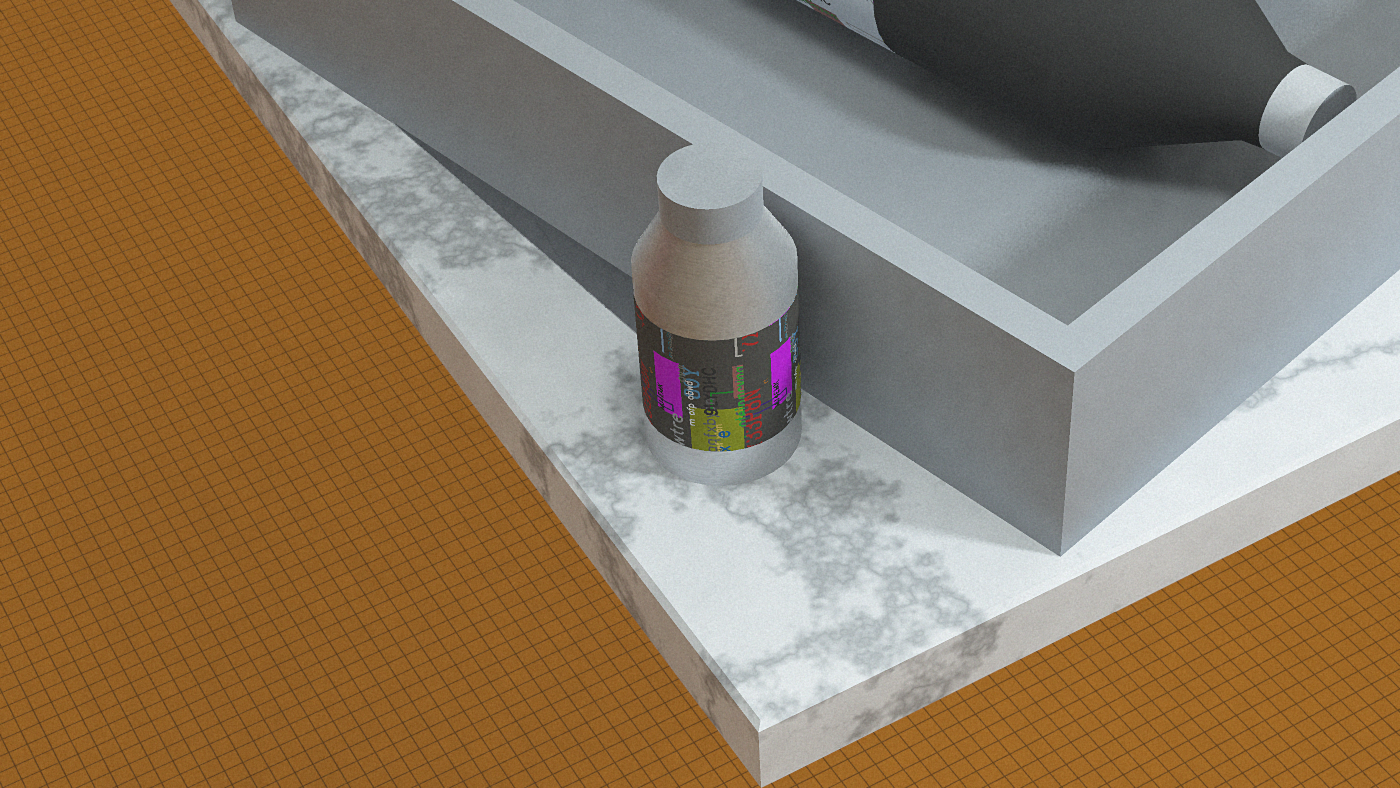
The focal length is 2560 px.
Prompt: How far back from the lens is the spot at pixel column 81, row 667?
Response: Approximately 72.0 inches

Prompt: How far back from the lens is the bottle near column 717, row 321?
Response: Approximately 28.9 inches

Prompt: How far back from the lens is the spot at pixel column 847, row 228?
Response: Approximately 29.5 inches

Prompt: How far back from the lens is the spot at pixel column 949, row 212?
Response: Approximately 34.0 inches

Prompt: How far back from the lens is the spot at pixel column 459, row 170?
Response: Approximately 35.2 inches

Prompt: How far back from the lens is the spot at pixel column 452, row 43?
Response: Approximately 33.7 inches

